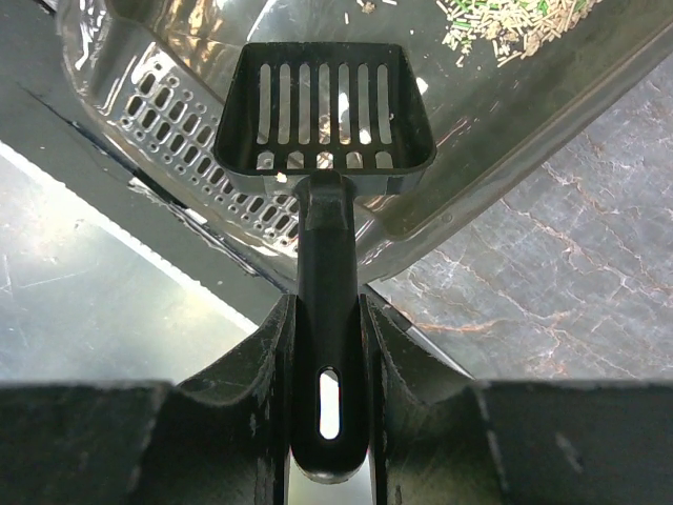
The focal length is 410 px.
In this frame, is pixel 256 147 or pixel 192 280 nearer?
pixel 256 147

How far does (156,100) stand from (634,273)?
1.311ft

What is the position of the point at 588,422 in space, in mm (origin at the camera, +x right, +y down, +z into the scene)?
(20, 13, 32)

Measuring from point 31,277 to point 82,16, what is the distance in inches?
11.79

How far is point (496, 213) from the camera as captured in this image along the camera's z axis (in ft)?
1.10

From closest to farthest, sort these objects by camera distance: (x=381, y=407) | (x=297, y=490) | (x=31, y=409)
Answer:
(x=31, y=409) → (x=381, y=407) → (x=297, y=490)

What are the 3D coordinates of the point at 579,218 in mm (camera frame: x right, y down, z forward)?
(200, -28, 333)

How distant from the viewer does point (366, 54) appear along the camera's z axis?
23.9 centimetres

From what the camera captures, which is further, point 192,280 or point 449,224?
point 192,280

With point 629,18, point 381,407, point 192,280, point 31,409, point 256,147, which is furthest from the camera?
point 192,280

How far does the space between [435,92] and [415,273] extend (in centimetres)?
15.6

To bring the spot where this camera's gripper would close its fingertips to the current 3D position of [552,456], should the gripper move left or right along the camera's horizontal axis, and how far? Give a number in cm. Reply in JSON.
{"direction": "right", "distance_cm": 1.9}

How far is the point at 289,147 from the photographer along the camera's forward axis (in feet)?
0.70

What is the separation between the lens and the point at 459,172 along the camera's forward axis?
30.0 centimetres

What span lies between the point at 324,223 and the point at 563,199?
0.844 ft

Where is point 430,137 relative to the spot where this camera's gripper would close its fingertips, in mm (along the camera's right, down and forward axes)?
(48, -73, 45)

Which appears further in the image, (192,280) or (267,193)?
(192,280)

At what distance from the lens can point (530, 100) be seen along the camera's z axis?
0.915ft

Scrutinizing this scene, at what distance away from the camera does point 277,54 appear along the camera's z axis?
23.4 cm

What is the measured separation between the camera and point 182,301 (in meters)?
0.41

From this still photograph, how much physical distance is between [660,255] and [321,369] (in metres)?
0.36

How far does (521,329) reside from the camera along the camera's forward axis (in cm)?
40.0

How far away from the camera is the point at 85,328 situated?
436 mm

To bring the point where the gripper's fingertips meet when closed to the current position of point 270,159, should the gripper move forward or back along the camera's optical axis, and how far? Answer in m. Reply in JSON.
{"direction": "forward", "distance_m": 0.064}

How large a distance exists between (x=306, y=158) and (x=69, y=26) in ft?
0.45

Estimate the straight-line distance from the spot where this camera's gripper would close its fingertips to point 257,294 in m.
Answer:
0.26

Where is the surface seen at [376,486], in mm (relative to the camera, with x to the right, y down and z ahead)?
(10, 56, 97)
